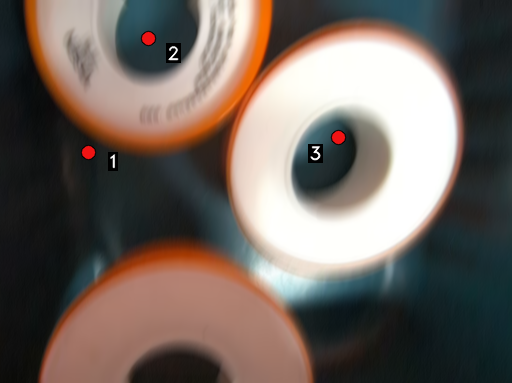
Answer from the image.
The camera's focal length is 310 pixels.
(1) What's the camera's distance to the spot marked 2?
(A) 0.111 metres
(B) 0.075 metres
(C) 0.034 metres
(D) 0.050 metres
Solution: A
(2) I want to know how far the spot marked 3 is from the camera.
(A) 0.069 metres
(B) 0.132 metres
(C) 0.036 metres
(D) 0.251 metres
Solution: B
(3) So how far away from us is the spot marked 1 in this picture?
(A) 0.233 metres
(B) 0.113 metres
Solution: B
